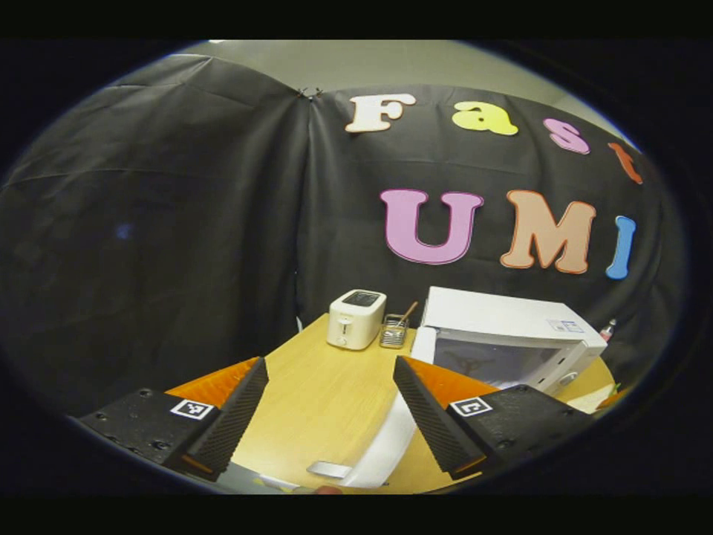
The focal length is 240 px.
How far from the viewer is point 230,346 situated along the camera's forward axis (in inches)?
25.10

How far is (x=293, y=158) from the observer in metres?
0.784

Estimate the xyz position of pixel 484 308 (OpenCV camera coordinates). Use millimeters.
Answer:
(268, 94, 435)

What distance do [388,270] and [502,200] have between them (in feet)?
1.501

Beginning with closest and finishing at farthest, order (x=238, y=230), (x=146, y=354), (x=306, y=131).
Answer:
1. (x=146, y=354)
2. (x=238, y=230)
3. (x=306, y=131)

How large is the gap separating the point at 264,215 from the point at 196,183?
0.269 m

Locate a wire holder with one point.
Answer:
(394, 333)

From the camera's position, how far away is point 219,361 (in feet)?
1.956

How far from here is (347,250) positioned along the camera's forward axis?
0.833m

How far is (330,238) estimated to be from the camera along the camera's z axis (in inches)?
33.72

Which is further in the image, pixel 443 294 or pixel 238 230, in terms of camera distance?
pixel 238 230

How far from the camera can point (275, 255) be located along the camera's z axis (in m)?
0.784

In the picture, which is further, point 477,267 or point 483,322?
point 477,267

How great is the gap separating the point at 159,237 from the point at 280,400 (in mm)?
510

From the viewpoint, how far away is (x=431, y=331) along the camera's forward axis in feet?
1.179

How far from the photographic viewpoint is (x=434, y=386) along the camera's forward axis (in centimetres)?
10.2

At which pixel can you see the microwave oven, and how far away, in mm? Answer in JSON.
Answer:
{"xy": [508, 334], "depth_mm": 347}

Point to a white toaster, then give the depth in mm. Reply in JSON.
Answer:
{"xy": [356, 317], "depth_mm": 586}

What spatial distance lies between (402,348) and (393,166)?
66.2 centimetres

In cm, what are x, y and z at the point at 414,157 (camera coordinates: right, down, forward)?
(20.4, -41.8, 70.3)
